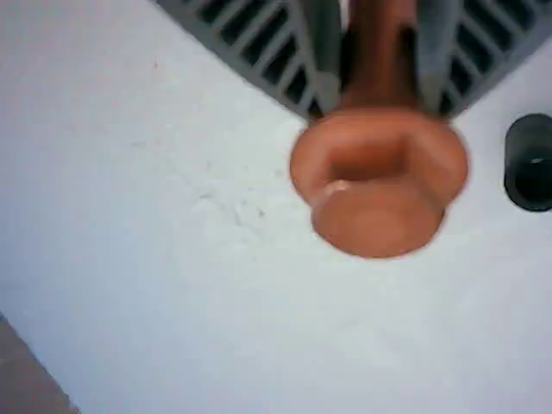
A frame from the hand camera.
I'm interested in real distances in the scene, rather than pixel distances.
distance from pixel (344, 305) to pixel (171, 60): 0.206 m
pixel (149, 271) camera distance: 0.238 m
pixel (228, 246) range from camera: 0.252 m
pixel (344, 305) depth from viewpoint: 0.260 m
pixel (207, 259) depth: 0.247 m
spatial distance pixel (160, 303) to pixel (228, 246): 0.053 m
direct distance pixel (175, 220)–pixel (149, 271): 0.034 m
